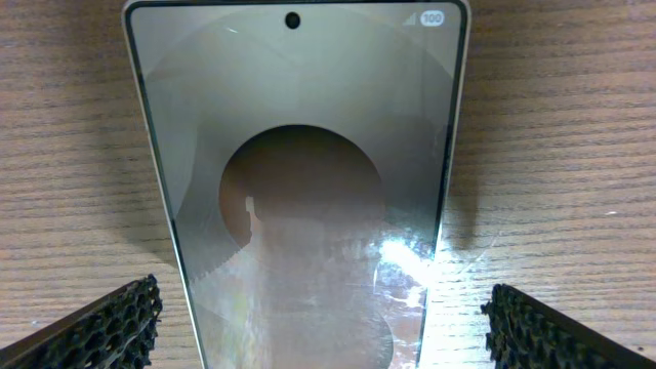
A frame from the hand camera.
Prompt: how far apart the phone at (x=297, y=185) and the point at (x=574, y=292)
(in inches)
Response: 4.1 inches

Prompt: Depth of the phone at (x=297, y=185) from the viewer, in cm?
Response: 9.3 centimetres

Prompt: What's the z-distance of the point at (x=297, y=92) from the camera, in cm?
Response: 8.2 centimetres

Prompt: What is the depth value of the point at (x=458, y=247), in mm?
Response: 107 millimetres

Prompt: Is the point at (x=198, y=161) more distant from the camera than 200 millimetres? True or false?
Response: false

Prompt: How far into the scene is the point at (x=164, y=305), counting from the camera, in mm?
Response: 117 millimetres

